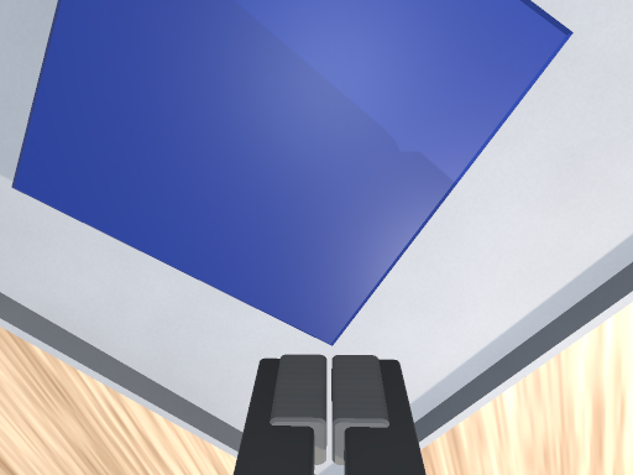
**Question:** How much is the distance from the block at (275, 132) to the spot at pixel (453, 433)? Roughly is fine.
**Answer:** 13 centimeters

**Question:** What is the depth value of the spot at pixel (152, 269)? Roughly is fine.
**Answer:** 11 centimeters

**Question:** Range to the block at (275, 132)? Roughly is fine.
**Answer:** 4 centimeters

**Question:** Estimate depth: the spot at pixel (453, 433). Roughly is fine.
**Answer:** 13 centimeters

